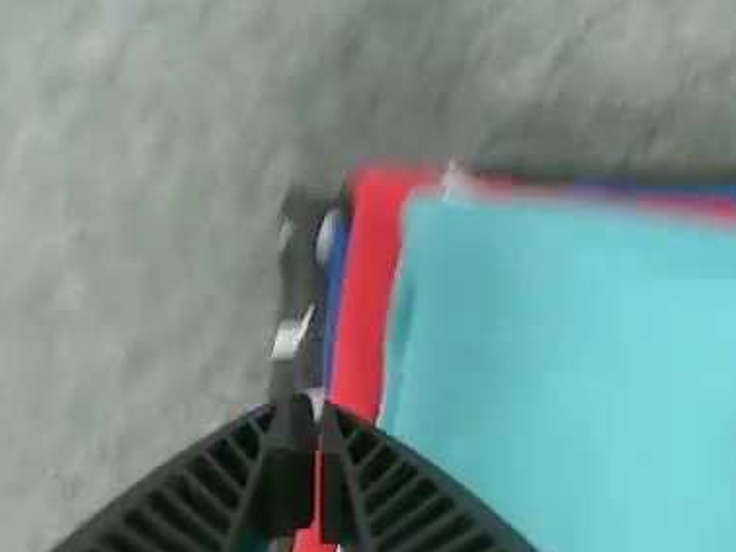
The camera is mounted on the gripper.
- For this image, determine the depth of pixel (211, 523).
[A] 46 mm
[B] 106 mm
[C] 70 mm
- [B]
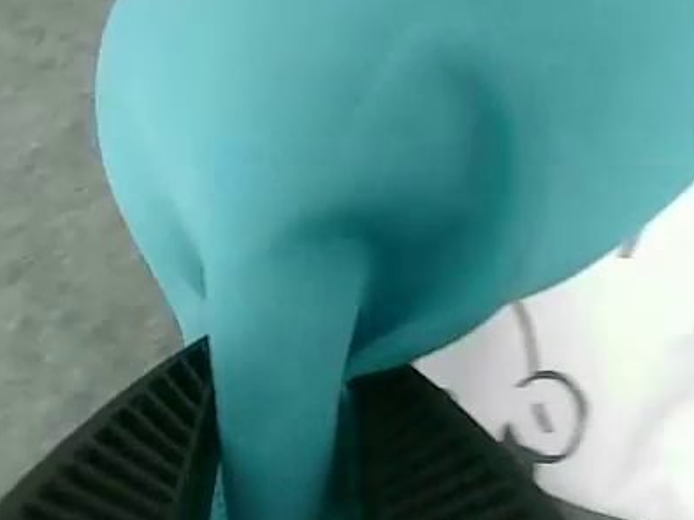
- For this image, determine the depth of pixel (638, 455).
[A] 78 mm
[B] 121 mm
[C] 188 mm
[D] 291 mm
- [D]
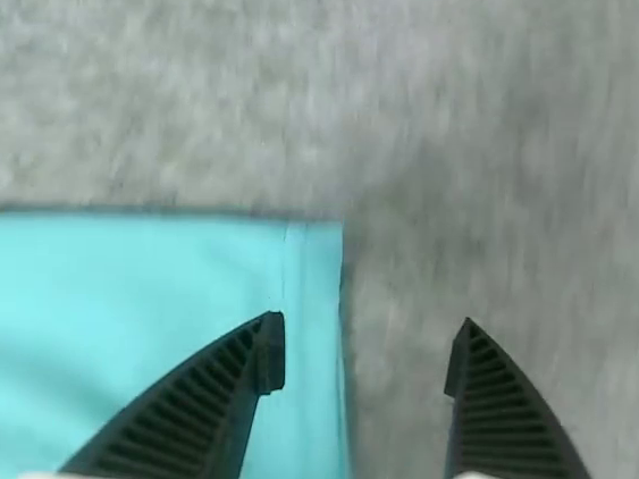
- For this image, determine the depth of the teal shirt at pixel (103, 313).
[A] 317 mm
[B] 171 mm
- [B]
